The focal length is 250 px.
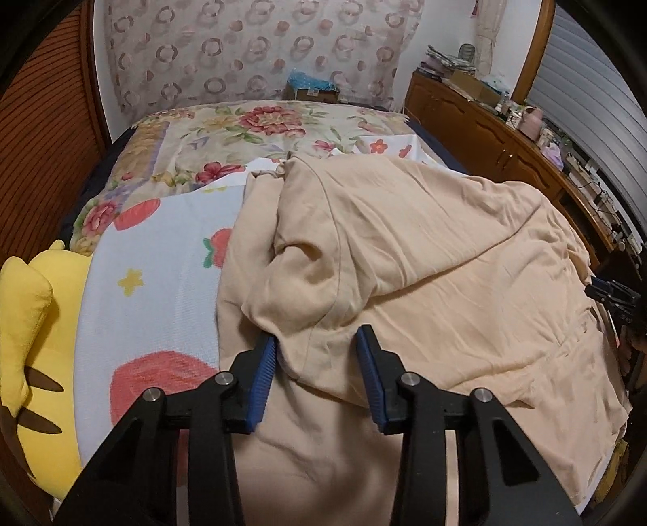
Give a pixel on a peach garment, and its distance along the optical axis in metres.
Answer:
[404, 251], 0.138 metres

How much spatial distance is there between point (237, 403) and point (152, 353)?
7.3 centimetres

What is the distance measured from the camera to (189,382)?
0.103m

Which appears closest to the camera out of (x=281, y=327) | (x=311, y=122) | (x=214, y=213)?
(x=281, y=327)

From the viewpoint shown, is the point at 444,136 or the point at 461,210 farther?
the point at 444,136

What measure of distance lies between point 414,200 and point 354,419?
0.154 meters

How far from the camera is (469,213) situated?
0.192 meters

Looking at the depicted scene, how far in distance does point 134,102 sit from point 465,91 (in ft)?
7.362

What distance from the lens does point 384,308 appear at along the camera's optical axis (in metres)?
0.134

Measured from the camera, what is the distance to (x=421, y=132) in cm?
104.9

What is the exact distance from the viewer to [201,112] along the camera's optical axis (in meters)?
0.827

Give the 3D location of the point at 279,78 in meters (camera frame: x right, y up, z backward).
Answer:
(-0.249, 1.336, -1.324)

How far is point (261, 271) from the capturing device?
13.3cm

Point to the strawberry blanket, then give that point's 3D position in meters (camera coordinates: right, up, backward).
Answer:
(154, 291), at (-0.096, -0.011, -0.127)

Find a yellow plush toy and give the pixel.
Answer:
(37, 344)

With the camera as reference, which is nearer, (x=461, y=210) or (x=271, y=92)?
(x=461, y=210)

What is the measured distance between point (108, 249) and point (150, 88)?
71.47 inches

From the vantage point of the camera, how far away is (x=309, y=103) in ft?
3.309

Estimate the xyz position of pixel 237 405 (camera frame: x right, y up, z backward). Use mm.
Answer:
(-24, -41, -67)

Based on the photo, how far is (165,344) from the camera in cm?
11.1
